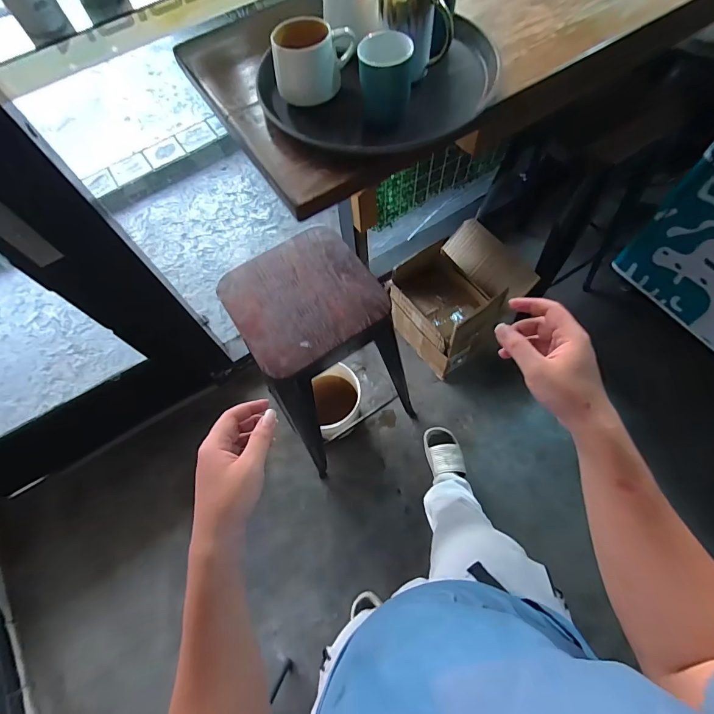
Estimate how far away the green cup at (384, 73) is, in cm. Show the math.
Endpoints: (384, 29), (384, 129)
True size ≈ 12.3 cm
Apparent size = 129 - 29 = 100 px
Focal length ≈ 380 px
Distance = focal length · true size / apparent size = 380 · 12.3 / 100 = 46.7 cm
